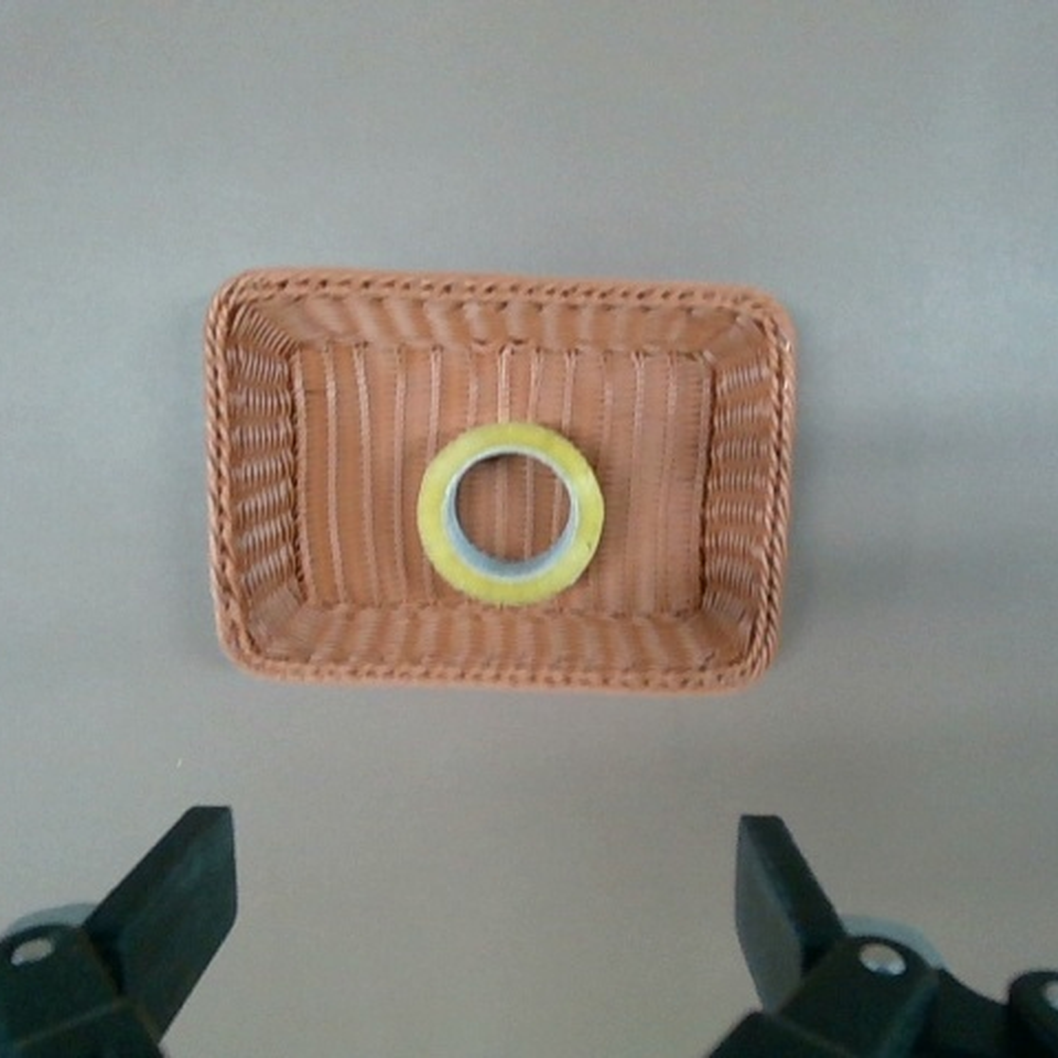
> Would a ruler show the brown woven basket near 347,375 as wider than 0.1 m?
Yes
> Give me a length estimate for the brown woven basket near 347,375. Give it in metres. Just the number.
0.348
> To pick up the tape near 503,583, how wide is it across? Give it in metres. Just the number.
0.116
